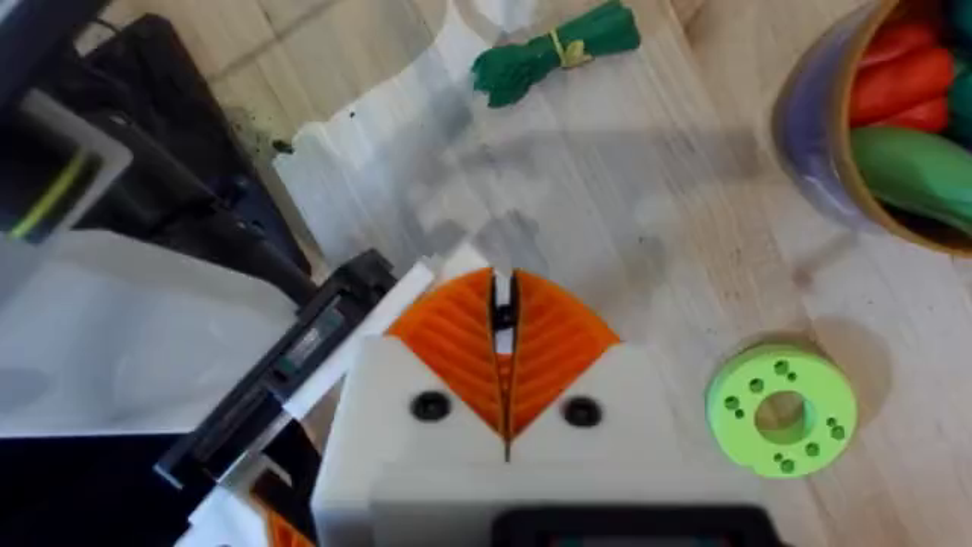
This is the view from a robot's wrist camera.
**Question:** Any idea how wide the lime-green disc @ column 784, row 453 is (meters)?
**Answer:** 0.087 meters

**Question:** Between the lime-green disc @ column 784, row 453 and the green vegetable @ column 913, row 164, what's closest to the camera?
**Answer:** the green vegetable

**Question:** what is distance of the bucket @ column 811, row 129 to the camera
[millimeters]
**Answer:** 277 millimeters

